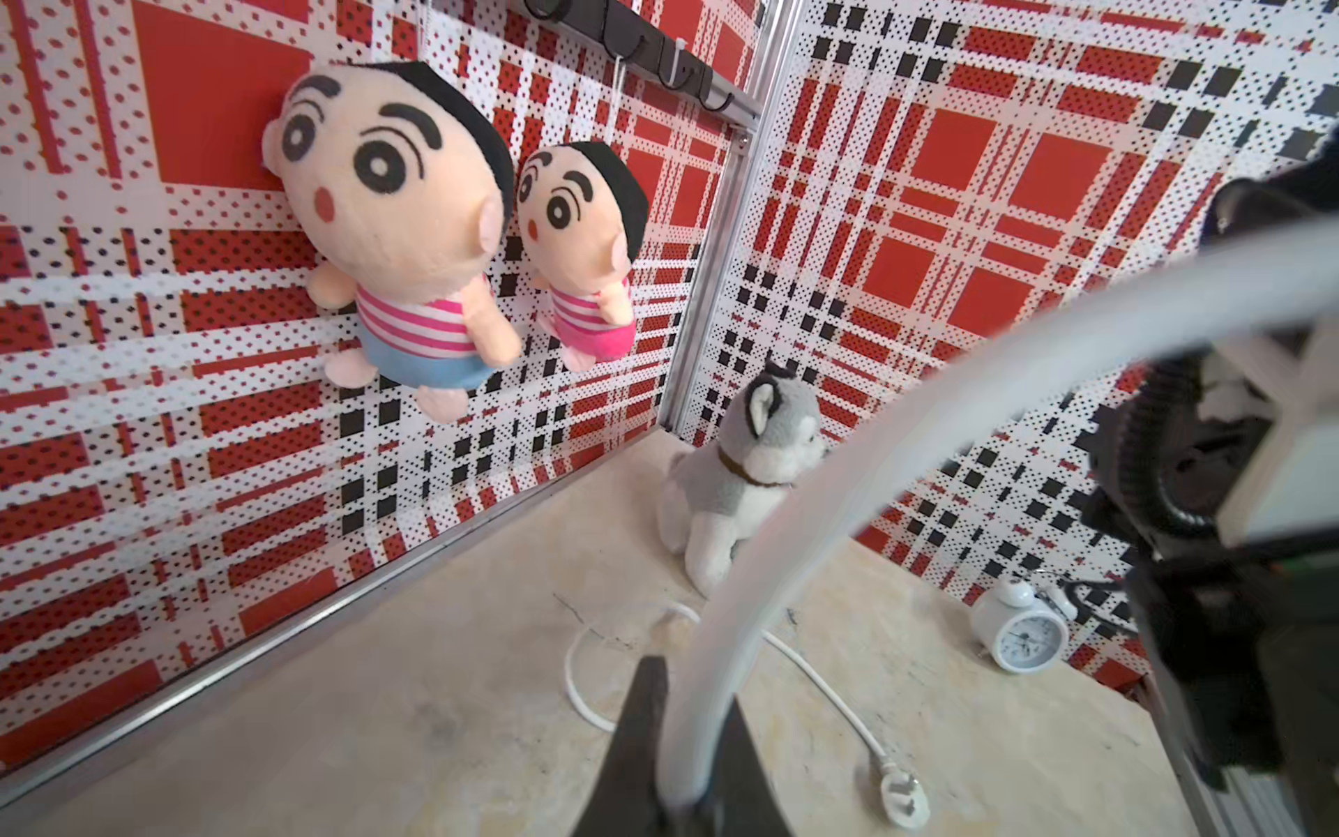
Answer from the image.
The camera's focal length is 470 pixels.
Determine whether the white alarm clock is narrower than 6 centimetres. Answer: Nope
